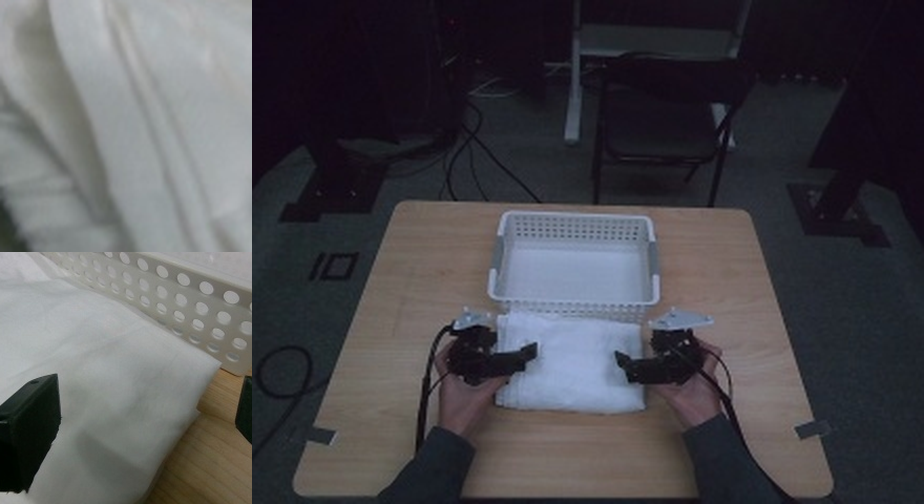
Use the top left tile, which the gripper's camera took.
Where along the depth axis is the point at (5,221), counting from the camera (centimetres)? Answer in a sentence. Looking through the camera, the point at (5,221) is about 9.6 cm away.
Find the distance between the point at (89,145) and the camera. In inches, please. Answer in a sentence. The estimated depth of the point at (89,145) from the camera is 4.0 in.
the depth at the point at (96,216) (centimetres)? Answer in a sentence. Relative to the camera, the point at (96,216) sits at a depth of 9.7 cm.
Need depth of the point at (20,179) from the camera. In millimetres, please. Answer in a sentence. Along the camera's viewing axis, the point at (20,179) is 98 mm out.
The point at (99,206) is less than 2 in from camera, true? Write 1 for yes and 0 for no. 0
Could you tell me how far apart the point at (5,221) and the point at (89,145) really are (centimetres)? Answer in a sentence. The distance of the point at (5,221) from the point at (89,145) is about 2.1 cm.
